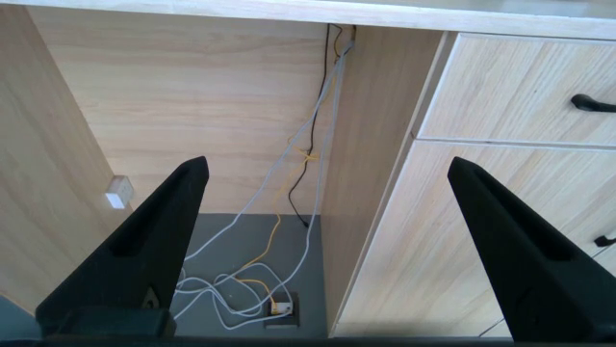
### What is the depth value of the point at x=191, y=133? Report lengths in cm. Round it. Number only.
101

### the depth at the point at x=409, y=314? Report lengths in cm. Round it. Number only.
80

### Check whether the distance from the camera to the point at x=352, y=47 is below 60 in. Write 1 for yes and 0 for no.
1

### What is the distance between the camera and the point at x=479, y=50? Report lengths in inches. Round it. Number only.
12

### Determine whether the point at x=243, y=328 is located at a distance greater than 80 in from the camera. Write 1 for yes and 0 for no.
0

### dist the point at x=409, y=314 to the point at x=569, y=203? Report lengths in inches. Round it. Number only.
17

